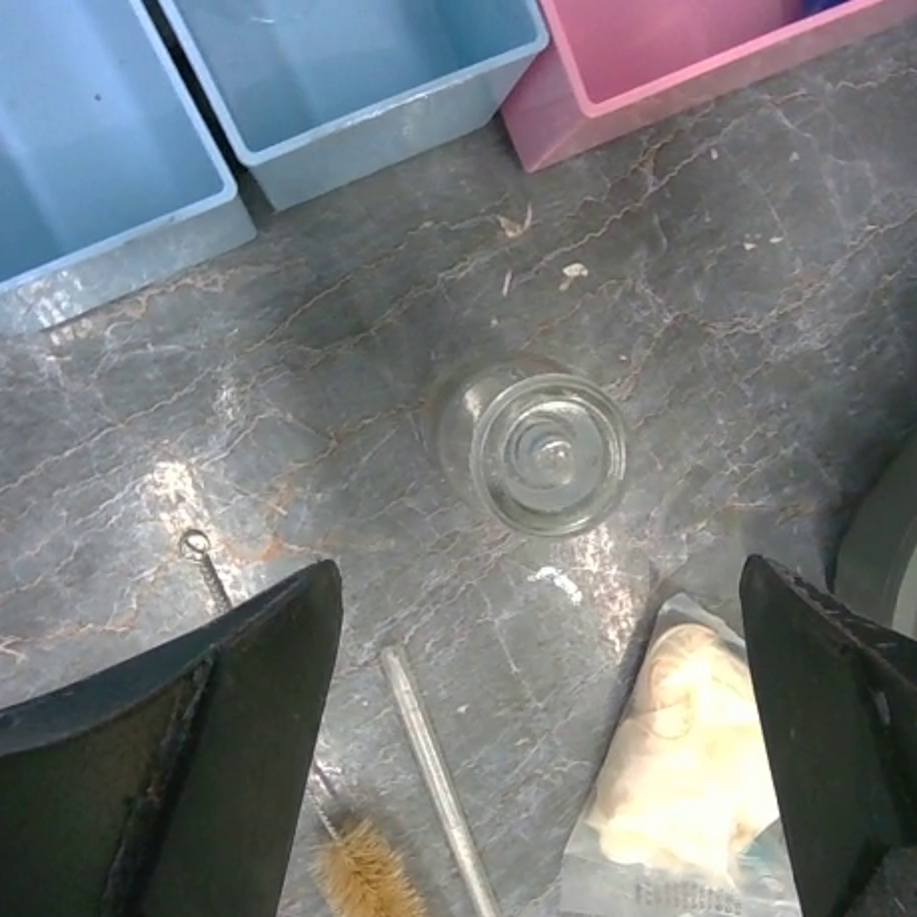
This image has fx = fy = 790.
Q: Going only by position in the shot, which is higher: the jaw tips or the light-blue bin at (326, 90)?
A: the light-blue bin at (326, 90)
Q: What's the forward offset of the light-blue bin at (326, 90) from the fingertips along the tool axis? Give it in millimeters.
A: 152
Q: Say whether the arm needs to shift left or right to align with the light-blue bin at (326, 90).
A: left
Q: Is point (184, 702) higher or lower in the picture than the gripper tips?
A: lower
